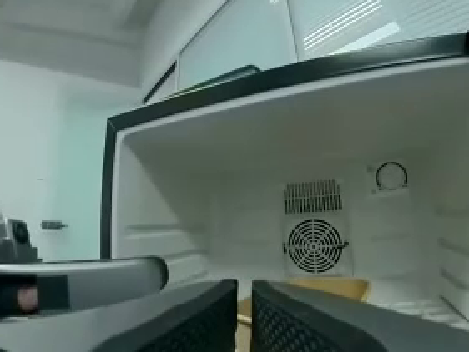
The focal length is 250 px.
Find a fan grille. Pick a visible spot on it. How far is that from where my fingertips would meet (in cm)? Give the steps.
Where the fingertips would meet: pixel (229, 281), depth: about 10.7 cm
Fan grille: pixel (316, 246), depth: about 35.3 cm
Ahead = object depth - fingertip depth = 35.3 - 10.7 = 24.6 cm
Right of the fingertips: about 11.2 cm
Down from the fingertips: about 7.0 cm
Straight-line distance = sqrt(ahead^2 + right^2 + down^2) = sqrt(24.6^2 + 11.2^2 + 7.0^2) = 27.9 cm
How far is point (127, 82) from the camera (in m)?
2.590
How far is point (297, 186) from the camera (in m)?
0.394
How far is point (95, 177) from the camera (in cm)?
216.1
